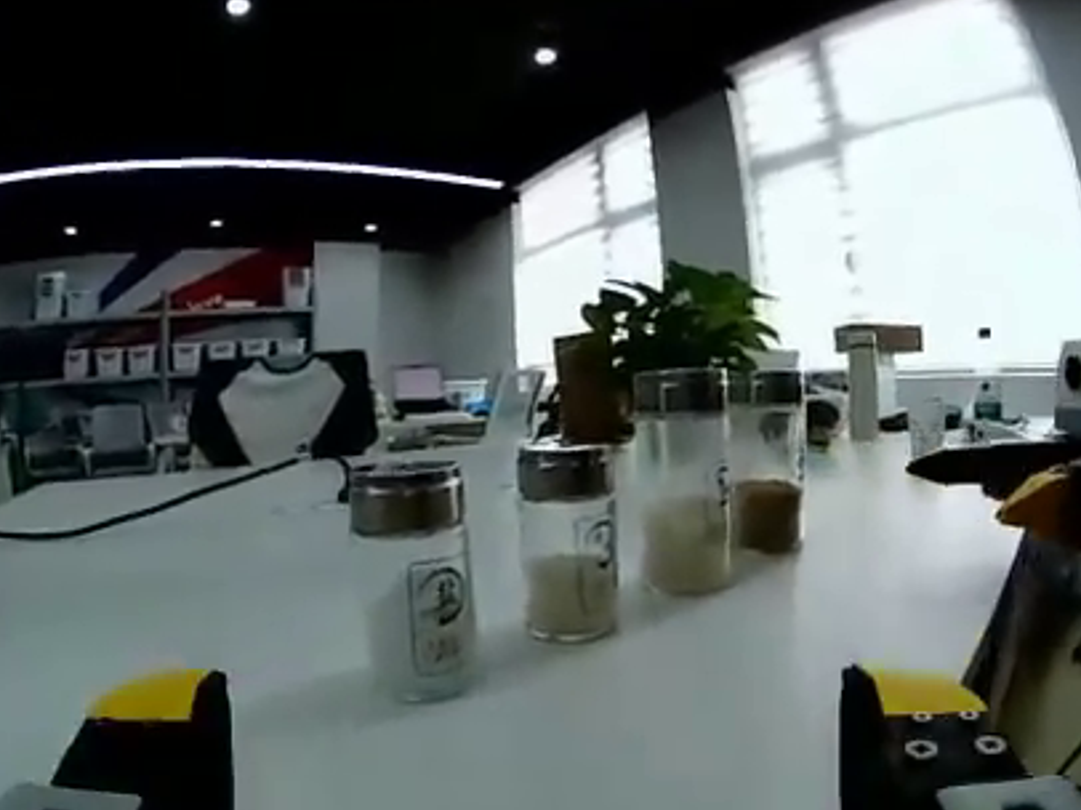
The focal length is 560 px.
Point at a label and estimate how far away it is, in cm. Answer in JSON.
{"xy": [443, 619], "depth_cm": 19.2}
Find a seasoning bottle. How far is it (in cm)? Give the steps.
Pixel: (565, 480)
Endpoints: (523, 544), (614, 539)
Span in pixels = √((614 − 523)² + (544 − 539)²) = 91 px
Real span ≈ 4.0 cm
Depth = focal length × real span / span in pixels = 560 × 4.0 / 91 = 24.6 cm
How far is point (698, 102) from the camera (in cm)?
275.7
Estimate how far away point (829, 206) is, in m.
2.24
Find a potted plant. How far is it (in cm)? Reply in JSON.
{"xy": [696, 321], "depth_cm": 98.0}
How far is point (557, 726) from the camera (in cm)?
17.3
